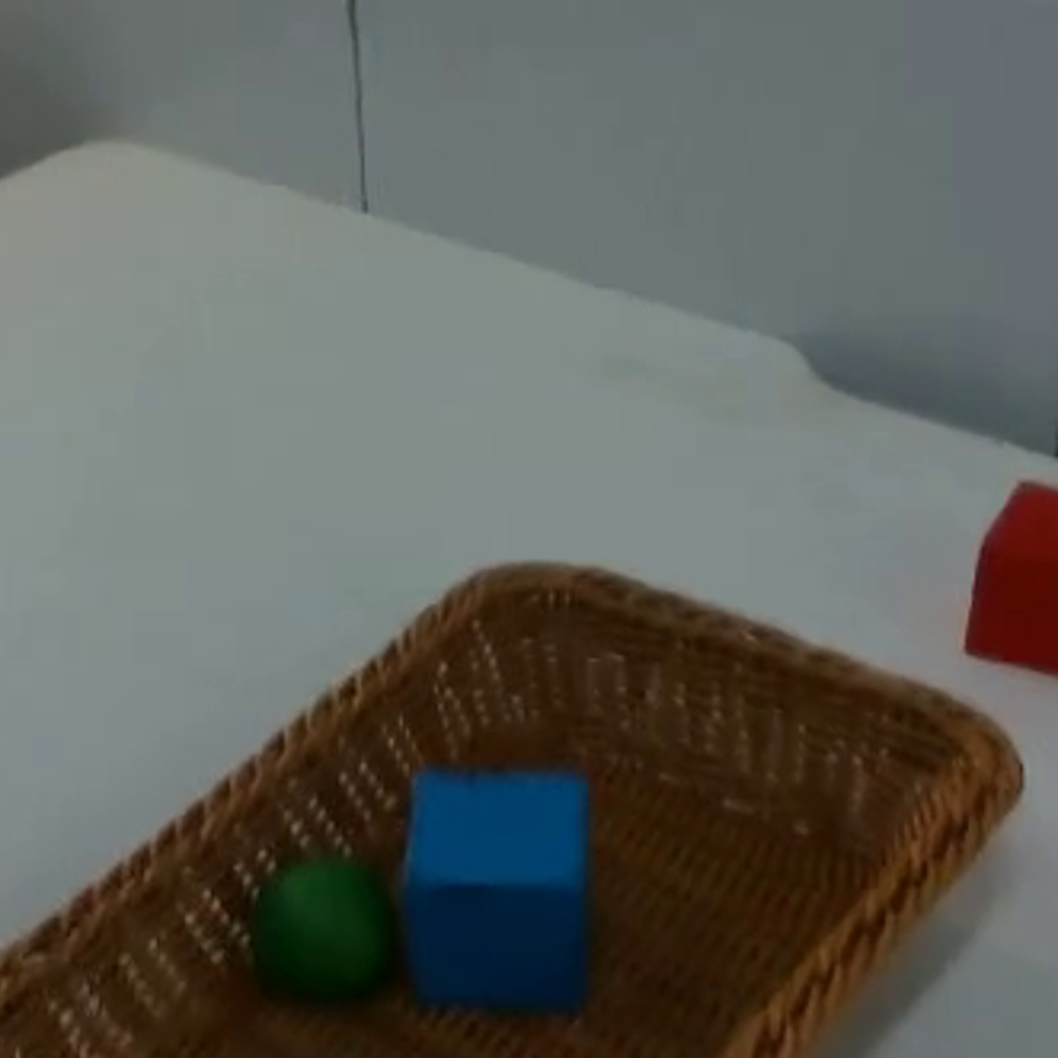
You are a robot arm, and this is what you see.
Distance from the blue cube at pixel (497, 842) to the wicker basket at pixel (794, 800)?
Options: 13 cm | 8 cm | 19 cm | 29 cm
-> 13 cm
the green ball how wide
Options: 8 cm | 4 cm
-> 4 cm
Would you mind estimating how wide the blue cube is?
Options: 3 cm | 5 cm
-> 5 cm
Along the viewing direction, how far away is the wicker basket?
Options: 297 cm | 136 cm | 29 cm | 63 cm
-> 63 cm
